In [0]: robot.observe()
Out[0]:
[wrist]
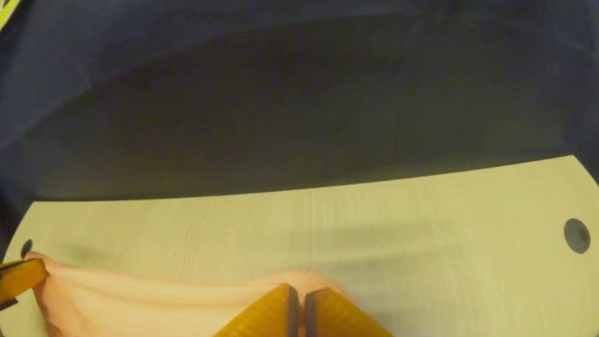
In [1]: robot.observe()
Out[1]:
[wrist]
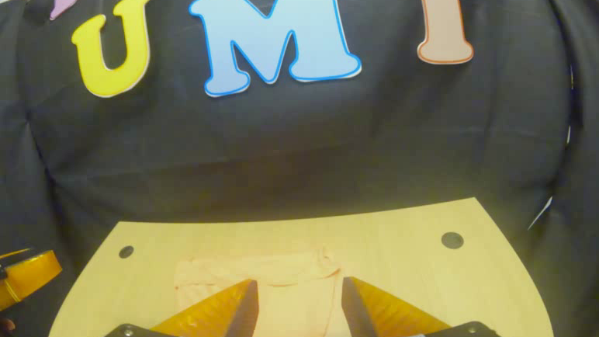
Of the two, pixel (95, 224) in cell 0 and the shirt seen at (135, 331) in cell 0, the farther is pixel (95, 224) in cell 0.
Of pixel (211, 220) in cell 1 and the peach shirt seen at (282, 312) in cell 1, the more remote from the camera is pixel (211, 220) in cell 1.
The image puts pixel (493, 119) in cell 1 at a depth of 46.8 centimeters.
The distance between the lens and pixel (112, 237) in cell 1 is 62.9 centimeters.
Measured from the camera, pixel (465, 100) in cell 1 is 46.7 centimeters away.
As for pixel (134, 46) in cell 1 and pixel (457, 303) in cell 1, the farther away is pixel (134, 46) in cell 1.
